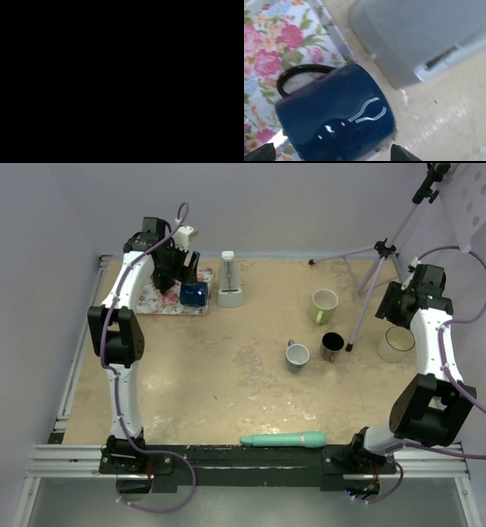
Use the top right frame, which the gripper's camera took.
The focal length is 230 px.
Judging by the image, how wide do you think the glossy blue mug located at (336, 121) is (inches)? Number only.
3.3
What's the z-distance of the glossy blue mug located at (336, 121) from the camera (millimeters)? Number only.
182
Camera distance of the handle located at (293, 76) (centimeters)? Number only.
25.9
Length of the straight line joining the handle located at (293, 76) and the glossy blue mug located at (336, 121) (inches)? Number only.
4.1
